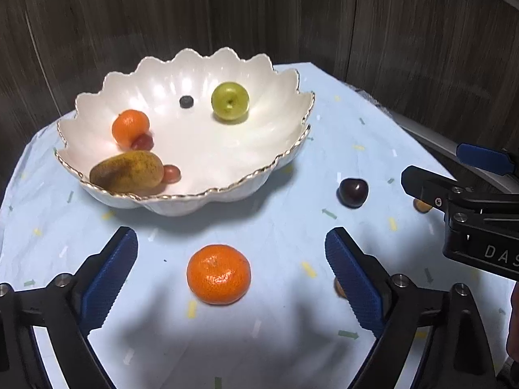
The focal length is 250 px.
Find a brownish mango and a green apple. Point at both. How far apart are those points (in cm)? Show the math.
Brownish mango: at (127, 171), depth ≈ 18.3 cm
Green apple: at (230, 100), depth ≈ 29.1 cm
Gap in the image plane ≈ 11.4 cm
Depth gap = 29.1 − 18.3 = 10.8 cm
Distance = √(gap in the image plane² + depth gap²) = √(11.4² + 10.8²) = 15.7 cm
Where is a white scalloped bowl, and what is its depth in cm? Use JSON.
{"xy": [274, 165], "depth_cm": 18.1}
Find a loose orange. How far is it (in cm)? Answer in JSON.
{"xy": [218, 274], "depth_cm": 15.1}
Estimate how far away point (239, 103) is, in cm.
29.4
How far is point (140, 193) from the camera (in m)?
0.206
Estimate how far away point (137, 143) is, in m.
0.268
